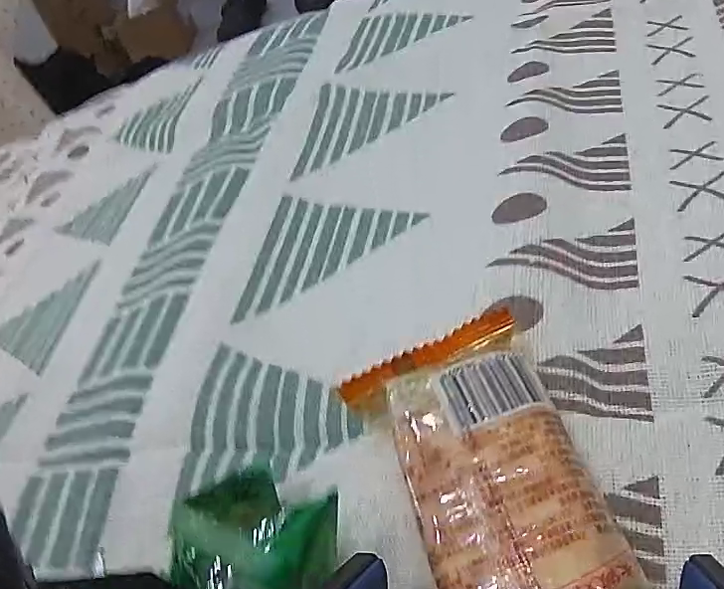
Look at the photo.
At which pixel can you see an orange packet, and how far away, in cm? (509, 502), 14.0 cm
